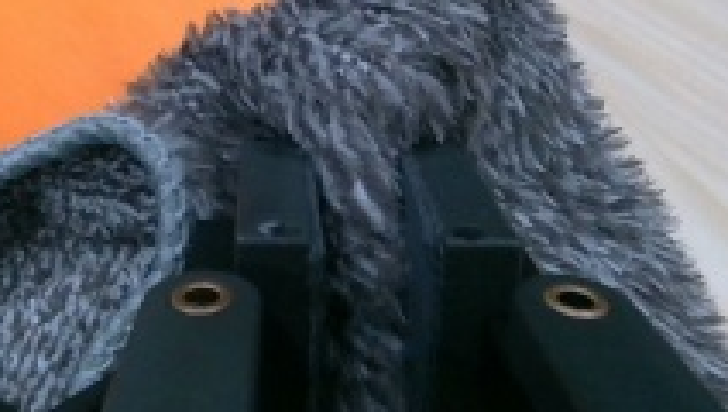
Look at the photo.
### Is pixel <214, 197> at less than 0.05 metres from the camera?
no

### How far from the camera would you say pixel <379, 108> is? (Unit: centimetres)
It's about 9 centimetres away.

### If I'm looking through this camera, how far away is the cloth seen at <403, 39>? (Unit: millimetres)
About 94 millimetres.

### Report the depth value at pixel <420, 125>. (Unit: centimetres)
The camera is 9 centimetres from pixel <420, 125>.

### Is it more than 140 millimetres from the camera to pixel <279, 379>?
no

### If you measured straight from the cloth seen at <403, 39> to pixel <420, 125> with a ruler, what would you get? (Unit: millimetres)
Roughly 11 millimetres.

